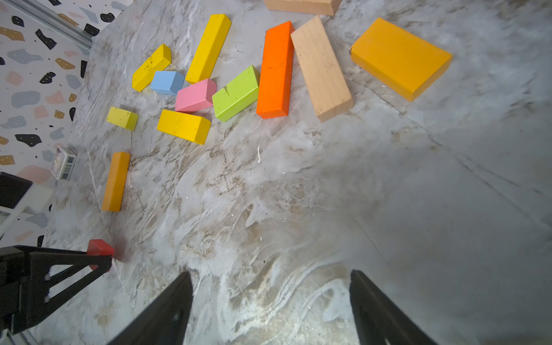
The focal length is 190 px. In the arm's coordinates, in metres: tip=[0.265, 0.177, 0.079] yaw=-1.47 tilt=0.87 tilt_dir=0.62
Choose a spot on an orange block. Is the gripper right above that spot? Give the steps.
Orange block: pixel (274, 85)
Going straight down, the gripper lands at: (316, 262)
Offset right in the image ≈ -0.027 m
Offset up in the image ≈ 0.145 m
Image right, in the arm's axes = (cos(yaw), sin(yaw)) = (cos(-1.47), sin(-1.47)) = (0.101, -0.995)
Image up, in the arm's axes = (-sin(yaw), cos(yaw)) = (0.995, 0.101)
Move = offset right × image right + offset up × image up = -0.027 × (0.101, -0.995) + 0.145 × (0.995, 0.101) = (0.142, 0.042) m
New position = tip + move = (0.265, 0.177) + (0.142, 0.042) = (0.407, 0.219) m
Length of the move = √(0.142² + 0.042²) = 0.148 m
Lined up (within 0.02 m)? 0.148 ≥ 0.02, so no
